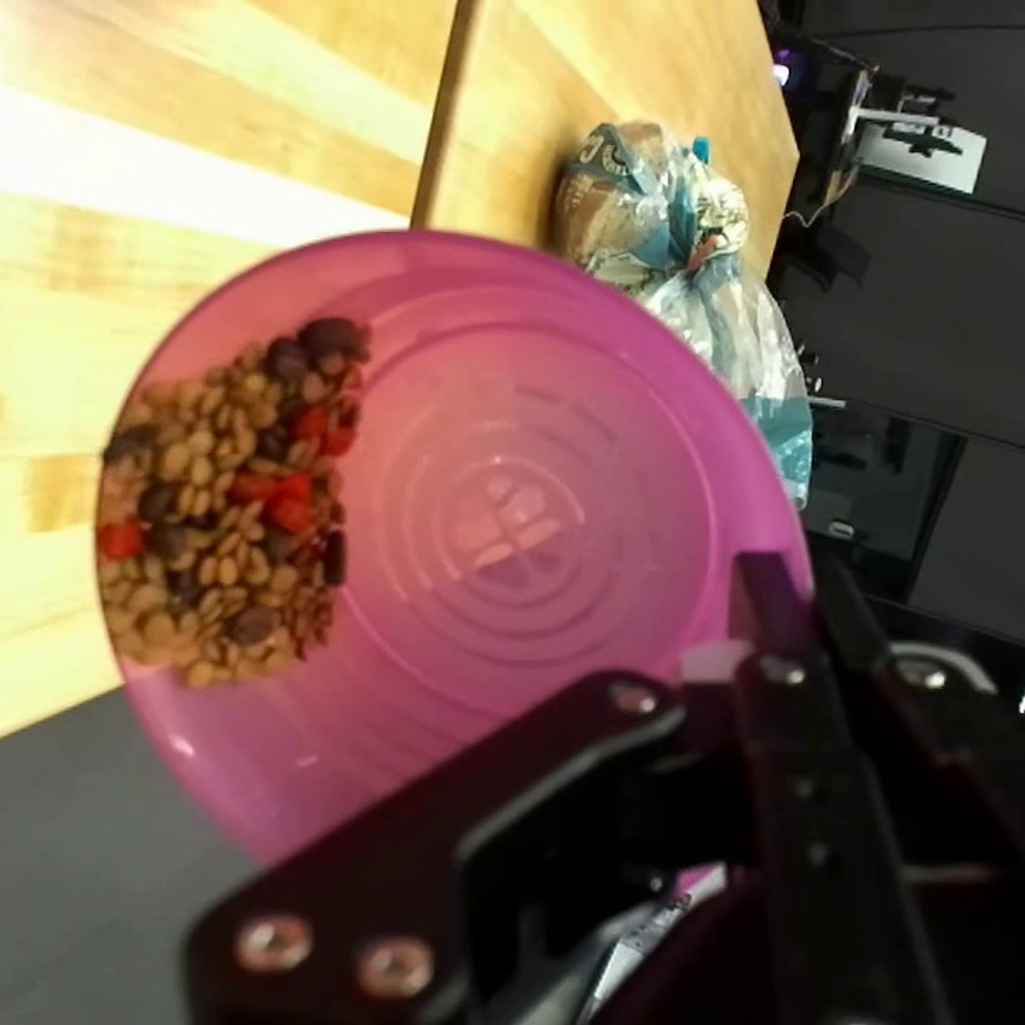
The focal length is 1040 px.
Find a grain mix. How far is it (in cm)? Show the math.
Position in the image: (227, 527)
Edge pixels: (203, 686), (243, 350)
Span in pixels = √((243 − 203)² + (686 − 350)²) = 338 px
True span ≈ 5.7 cm
Depth = focal length × true span / span in pixels = 1040 × 5.7 / 338 = 17.5 cm
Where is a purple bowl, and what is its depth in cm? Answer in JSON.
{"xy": [533, 427], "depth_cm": 18.3}
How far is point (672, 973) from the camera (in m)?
0.084
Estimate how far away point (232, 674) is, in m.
0.178
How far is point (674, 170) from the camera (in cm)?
68.2
